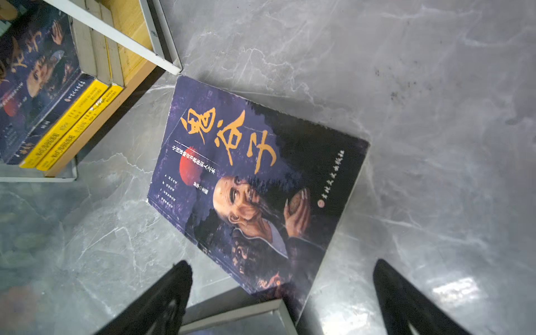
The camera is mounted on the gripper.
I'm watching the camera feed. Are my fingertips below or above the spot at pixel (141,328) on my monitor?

The fingertips appear above the spot at pixel (141,328) in the photo.

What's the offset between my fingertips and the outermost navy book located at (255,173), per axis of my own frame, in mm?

You'd move 20 mm left, 2 mm up and 87 mm forward.

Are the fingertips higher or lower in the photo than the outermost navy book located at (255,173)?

The fingertips are lower in the photo.

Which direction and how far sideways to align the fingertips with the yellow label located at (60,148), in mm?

315 mm left.

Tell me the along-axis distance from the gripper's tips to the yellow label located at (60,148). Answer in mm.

About 194 mm, forward only.

